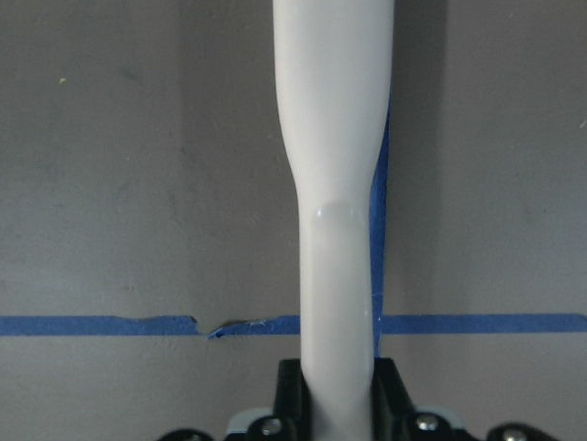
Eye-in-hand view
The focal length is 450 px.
depth reading for the point at (446, 343) - 22.0 centimetres
depth reading for the point at (178, 381) - 22.3 centimetres
depth reading for the point at (195, 79) - 19.6 centimetres
depth reading for the point at (34, 306) - 21.5 centimetres
depth reading for the point at (390, 437) - 13.0 centimetres
depth reading for the point at (176, 354) - 22.0 centimetres
the point at (128, 349) camera range - 21.9 centimetres
distance from the point at (178, 381) to the point at (390, 437) - 12.6 centimetres
